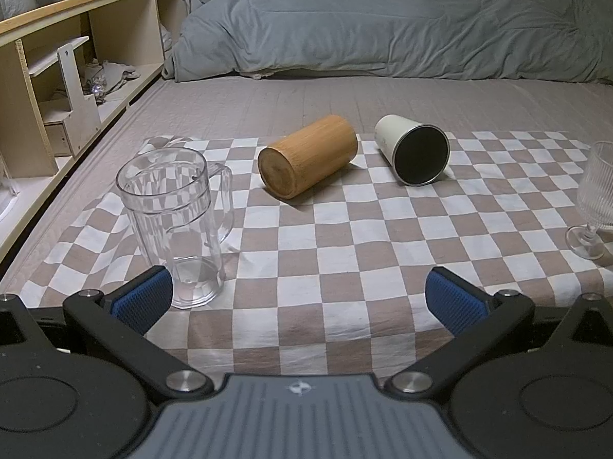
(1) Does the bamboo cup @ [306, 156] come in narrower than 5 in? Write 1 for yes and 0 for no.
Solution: 1
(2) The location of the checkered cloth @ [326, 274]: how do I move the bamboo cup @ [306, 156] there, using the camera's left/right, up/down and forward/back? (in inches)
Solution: Right 0.7 in, down 4.7 in and back 3.4 in.
